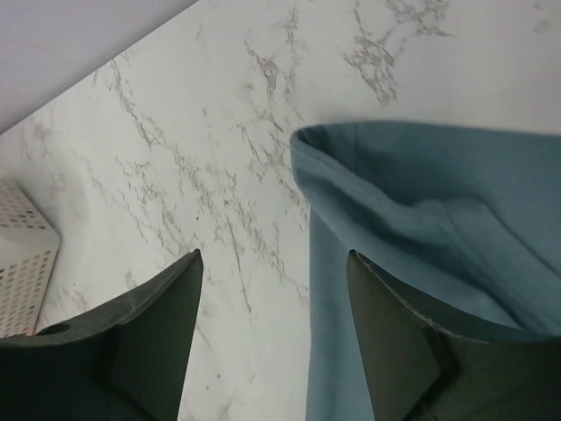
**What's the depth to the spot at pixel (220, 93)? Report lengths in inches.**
The spot at pixel (220, 93) sits about 11.8 inches away.

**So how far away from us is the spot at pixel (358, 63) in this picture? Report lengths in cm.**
It's about 23.9 centimetres away.

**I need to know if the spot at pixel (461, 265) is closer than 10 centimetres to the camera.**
no

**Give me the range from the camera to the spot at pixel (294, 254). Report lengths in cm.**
28.0 centimetres, roughly.

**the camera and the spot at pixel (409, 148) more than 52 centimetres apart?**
no

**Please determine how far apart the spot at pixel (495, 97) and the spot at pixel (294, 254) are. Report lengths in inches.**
Somewhere around 6.7 inches.

